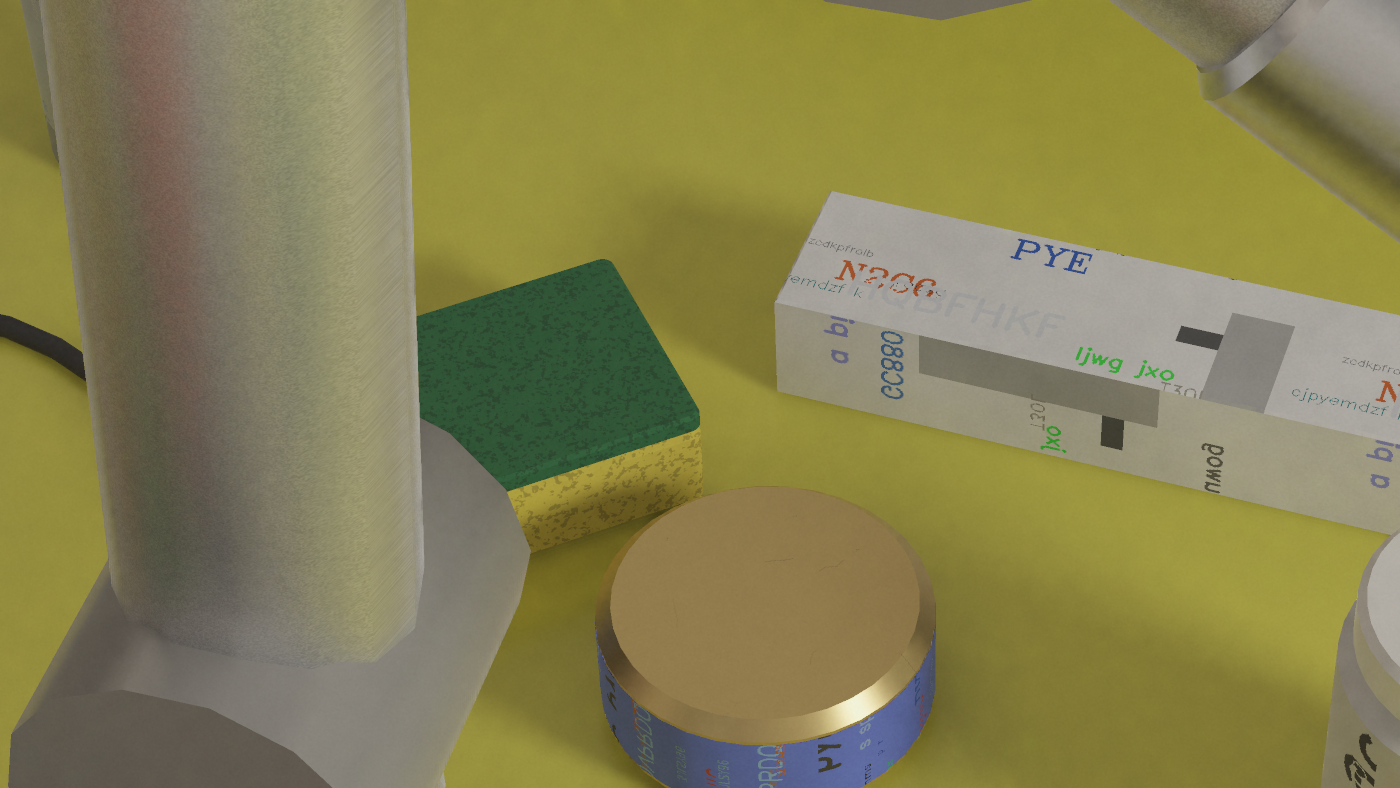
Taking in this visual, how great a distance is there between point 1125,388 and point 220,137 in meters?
0.420

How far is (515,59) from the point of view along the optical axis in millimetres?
1160

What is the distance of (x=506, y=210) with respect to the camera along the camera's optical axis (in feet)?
3.653

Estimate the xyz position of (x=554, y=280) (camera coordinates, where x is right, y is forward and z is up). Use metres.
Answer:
(-0.039, 1.045, 0.031)

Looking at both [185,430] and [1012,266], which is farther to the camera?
[1012,266]

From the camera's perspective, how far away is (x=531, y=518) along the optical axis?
1.008 metres

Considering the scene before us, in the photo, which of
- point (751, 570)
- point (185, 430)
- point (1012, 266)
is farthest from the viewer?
point (1012, 266)

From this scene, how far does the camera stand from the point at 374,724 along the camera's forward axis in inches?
29.32

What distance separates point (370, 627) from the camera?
0.742m

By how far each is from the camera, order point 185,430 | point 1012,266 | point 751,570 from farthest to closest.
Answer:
point 1012,266
point 751,570
point 185,430

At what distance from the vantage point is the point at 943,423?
1042 mm

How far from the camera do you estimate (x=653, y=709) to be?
3.083 feet

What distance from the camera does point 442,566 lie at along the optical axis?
2.531 feet

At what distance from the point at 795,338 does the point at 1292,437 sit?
5.37 inches

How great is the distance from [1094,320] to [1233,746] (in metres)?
0.125

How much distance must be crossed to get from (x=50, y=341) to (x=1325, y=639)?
0.360 m

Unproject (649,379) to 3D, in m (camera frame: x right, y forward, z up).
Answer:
(-0.013, 1.017, 0.004)

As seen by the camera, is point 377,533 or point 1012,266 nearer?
point 377,533

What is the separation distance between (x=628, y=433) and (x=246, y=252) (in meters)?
0.353

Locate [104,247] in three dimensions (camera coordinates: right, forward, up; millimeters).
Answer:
(-103, 667, 25)

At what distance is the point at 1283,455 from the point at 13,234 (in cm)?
37.2

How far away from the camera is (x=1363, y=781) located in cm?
87.1
